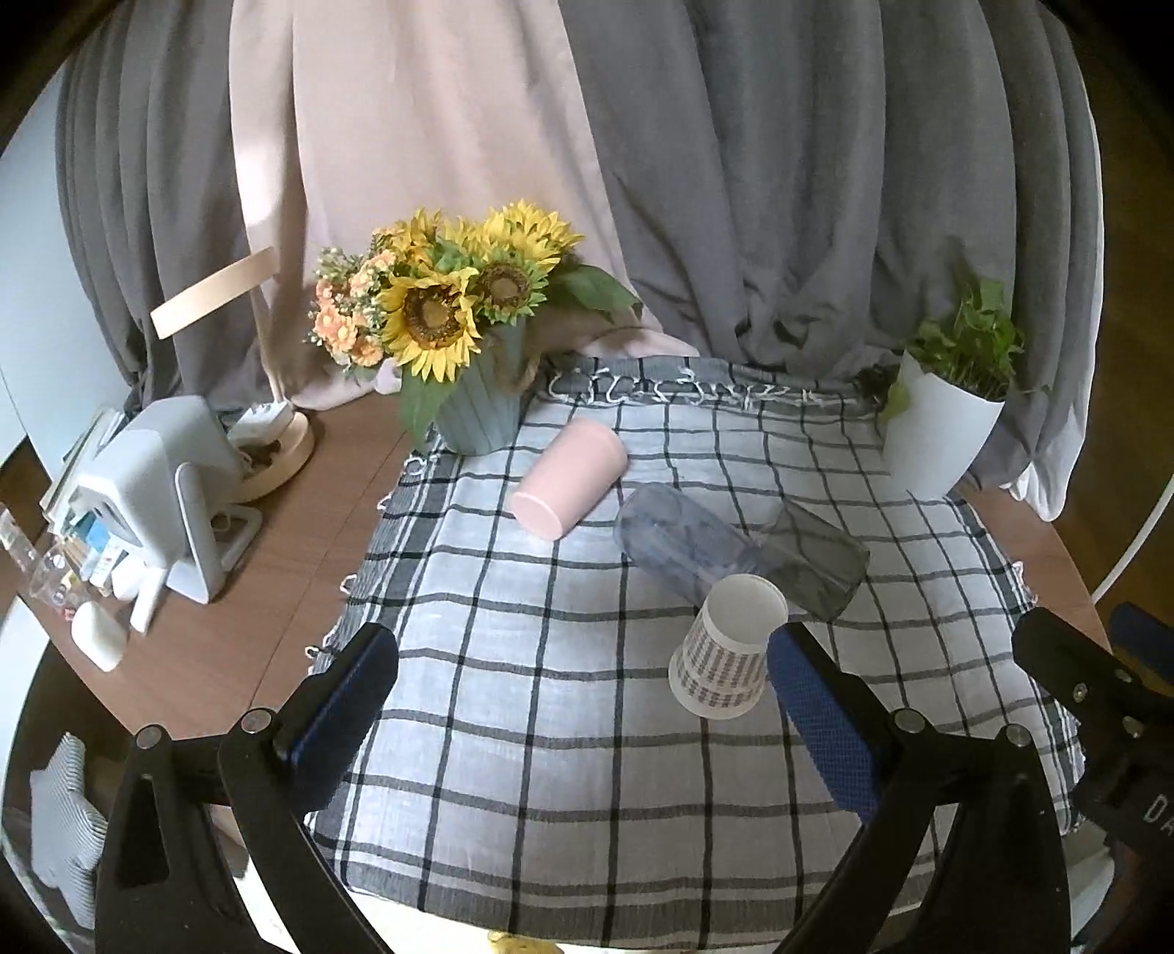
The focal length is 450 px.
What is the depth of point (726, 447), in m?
0.505
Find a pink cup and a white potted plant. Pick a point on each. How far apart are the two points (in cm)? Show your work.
Pink cup: pixel (585, 459), depth ≈ 40.3 cm
White potted plant: pixel (947, 395), depth ≈ 34.0 cm
Offset in the image plane ≈ 37.8 cm
Depth offset = 40.3 - 34.0 = 6.3 cm
Total distance = sqrt(offset in the image plane^2 + depth offset^2) = sqrt(37.8^2 + 6.3^2) = 38.3 cm
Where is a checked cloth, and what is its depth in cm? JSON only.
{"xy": [532, 783], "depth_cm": 25.3}
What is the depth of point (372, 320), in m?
0.317
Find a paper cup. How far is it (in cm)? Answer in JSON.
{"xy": [719, 664], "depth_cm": 24.7}
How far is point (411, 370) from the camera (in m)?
0.383
